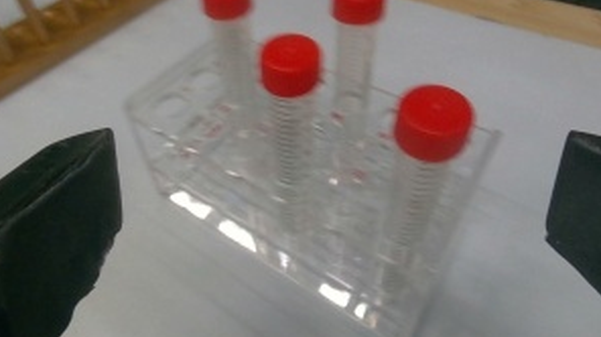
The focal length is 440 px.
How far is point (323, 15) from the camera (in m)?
0.391
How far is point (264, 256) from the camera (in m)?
0.229
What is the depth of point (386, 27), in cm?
37.2
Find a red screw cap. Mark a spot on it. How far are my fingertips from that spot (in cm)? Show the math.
Where the fingertips would meet: pixel (322, 155), depth ≈ 11.2 cm
Red screw cap: pixel (435, 112), depth ≈ 12.4 cm
Ahead = object depth - fingertip depth = 12.4 - 11.2 = 1.2 cm
Right of the fingertips ≈ 3.3 cm
Down from the fingertips ≈ -1.1 cm
Straight-line distance = √(ahead² + right² + down²) = √(1.2² + 3.3² + (-1.1)²) = 3.7 cm
